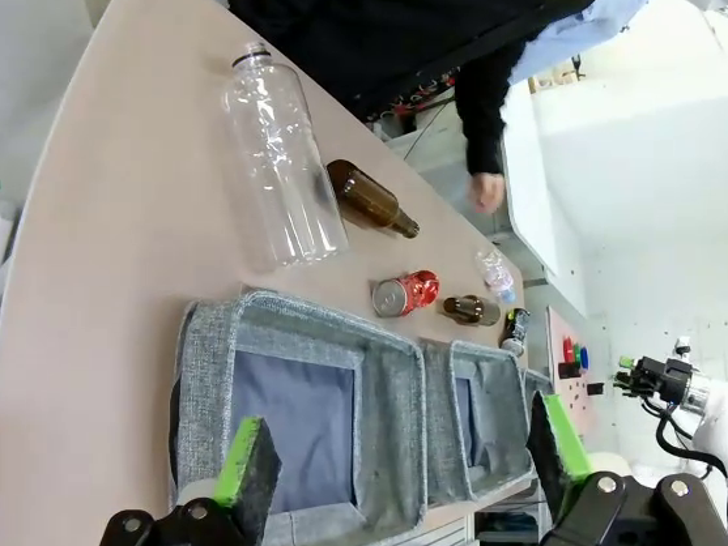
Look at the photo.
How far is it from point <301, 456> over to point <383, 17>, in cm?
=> 54.2 centimetres
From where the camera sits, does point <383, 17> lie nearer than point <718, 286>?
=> yep
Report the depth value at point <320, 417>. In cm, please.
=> 50.0 centimetres
